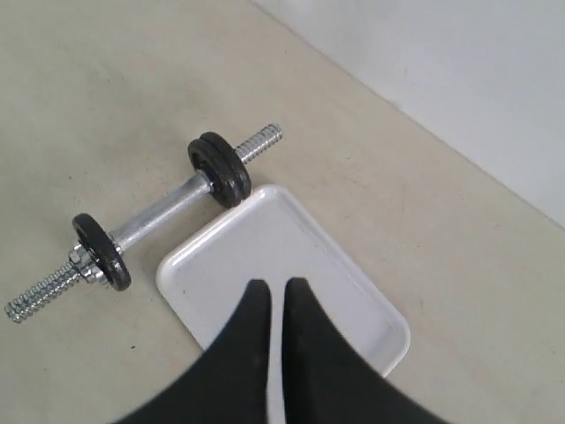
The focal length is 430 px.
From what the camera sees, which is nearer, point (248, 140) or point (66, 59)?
point (248, 140)

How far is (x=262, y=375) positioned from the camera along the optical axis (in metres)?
0.072

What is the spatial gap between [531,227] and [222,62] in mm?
495

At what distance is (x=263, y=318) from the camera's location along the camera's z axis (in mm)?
94

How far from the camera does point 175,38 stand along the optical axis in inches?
25.91

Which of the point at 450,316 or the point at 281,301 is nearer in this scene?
the point at 281,301

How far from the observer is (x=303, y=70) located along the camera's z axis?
2.171 ft

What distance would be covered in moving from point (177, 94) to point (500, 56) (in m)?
0.412

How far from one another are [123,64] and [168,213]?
0.267 m

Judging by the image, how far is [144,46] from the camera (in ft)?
2.119

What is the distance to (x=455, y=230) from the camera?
58.3cm

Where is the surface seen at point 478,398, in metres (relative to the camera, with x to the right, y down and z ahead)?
(0.224, 0.232, 0.499)

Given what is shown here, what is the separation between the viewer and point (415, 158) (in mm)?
621

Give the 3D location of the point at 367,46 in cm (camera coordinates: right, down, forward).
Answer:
(11.9, -20.6, 60.6)

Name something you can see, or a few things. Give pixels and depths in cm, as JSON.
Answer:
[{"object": "bar", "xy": [163, 211], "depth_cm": 49.4}, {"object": "tray", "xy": [266, 239], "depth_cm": 54.6}]

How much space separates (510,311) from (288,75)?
1.438 ft

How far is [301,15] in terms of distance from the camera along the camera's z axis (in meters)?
0.651
